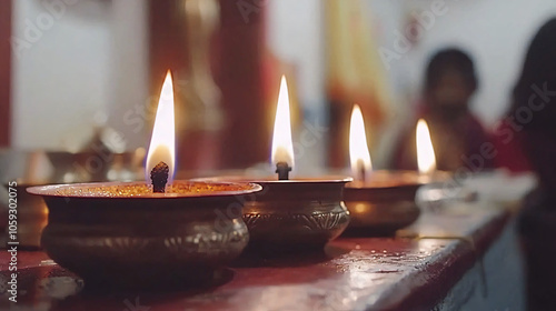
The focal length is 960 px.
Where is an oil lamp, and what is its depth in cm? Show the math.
Pixel: (146, 221)
Edges: (41, 237), (259, 188)
Span in pixels = √((259 − 41)² + (237 − 188)²) = 223 px
Real span ≈ 8.8 cm
Depth = focal length × real span ÷ span in pixels = 960 × 8.8 ÷ 223 = 37.9 cm
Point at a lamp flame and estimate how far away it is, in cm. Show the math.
Pixel: (162, 132)
Edges: (150, 182), (169, 70)
Span in pixels = √((169 − 150)² + (182 − 70)²) = 114 px
Real span ≈ 5.2 cm
Depth = focal length × real span ÷ span in pixels = 960 × 5.2 ÷ 114 = 43.8 cm
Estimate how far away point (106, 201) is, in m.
0.375
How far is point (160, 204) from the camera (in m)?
0.376
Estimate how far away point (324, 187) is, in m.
0.472
